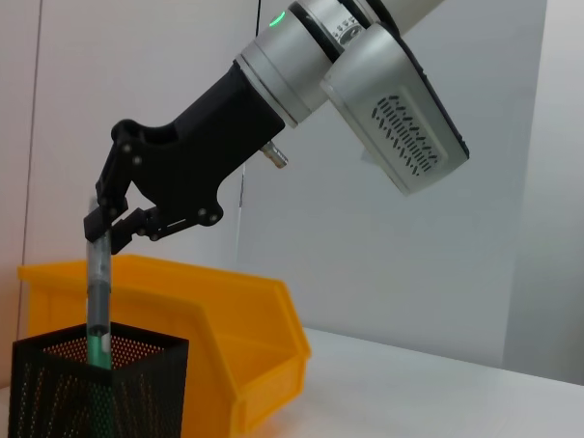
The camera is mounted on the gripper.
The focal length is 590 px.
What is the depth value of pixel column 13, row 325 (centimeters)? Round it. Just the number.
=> 55
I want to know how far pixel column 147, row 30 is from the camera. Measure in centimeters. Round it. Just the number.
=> 66
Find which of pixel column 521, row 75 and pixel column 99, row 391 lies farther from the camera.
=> pixel column 521, row 75
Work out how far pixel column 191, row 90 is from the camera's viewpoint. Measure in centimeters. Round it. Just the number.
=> 75
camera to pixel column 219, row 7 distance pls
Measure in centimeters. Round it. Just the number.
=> 79
